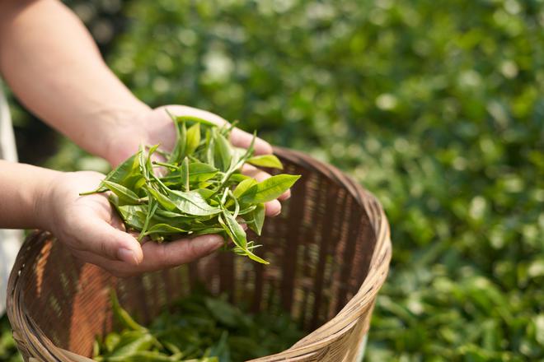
(1) Say the depth of the basket interior at x=289, y=283.
Solution: about 93.6 cm
(2) What is the maximum extent of the pile of picked leaves at x=194, y=187?
Solution: about 16.5 cm
(3) What's the depth to the pile of picked leaves at x=194, y=187?
Solution: about 76.5 cm
